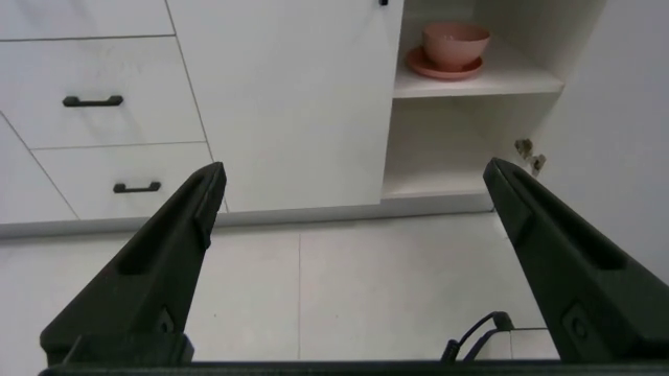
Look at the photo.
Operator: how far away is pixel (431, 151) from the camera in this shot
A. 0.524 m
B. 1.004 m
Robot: B
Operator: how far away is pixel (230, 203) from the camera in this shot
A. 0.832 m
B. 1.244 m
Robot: A
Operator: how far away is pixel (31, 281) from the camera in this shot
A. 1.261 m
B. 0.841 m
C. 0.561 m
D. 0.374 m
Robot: B
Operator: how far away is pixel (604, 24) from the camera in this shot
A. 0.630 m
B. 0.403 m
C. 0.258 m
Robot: A
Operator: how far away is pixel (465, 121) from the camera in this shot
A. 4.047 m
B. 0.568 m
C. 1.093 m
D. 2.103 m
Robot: C
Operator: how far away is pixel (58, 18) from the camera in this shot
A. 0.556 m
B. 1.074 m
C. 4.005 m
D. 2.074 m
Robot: A
